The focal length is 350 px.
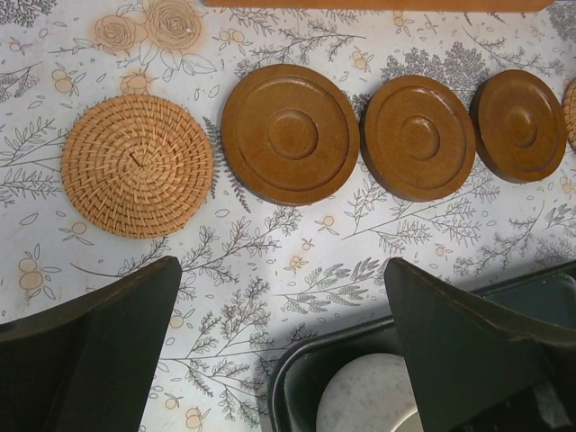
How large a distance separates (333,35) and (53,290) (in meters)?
0.28

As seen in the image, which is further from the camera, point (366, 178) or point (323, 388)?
point (366, 178)

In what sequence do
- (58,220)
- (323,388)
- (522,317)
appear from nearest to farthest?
1. (522,317)
2. (58,220)
3. (323,388)

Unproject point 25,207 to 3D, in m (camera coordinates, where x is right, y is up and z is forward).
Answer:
(-0.169, 0.009, 0.221)

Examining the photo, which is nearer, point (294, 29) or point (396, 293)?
point (396, 293)

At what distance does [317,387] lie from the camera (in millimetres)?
260

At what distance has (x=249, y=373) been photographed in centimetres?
25.1

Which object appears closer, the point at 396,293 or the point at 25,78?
the point at 396,293

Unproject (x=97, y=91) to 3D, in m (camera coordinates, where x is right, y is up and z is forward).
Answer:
(-0.133, 0.089, 0.239)

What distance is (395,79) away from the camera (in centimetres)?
29.3

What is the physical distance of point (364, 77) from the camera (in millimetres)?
298

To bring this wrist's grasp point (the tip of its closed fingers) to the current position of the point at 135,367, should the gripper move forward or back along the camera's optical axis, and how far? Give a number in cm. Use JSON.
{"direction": "back", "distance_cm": 4.2}

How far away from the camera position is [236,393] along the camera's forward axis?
0.25 metres

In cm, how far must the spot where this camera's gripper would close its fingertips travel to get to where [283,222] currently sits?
12.0

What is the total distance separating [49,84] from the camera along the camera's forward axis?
231 mm

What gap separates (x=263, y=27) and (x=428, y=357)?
267 millimetres

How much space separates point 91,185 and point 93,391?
6.97 inches

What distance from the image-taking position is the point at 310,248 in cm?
27.2

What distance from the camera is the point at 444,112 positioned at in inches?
12.05

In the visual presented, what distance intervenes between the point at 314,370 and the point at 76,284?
0.578 ft

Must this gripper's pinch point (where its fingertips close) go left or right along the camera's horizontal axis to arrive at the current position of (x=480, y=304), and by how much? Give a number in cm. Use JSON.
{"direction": "right", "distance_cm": 5.4}

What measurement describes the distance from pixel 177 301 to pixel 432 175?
0.23 meters

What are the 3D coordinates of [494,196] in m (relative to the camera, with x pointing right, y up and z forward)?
(0.192, 0.023, 0.326)

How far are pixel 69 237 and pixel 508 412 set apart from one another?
0.809 ft

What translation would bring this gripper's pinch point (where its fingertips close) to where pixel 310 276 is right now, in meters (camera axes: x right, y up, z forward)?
(0.020, -0.024, 0.121)

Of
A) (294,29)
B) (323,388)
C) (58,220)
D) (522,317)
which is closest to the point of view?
(522,317)

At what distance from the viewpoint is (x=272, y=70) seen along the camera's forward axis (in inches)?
10.39
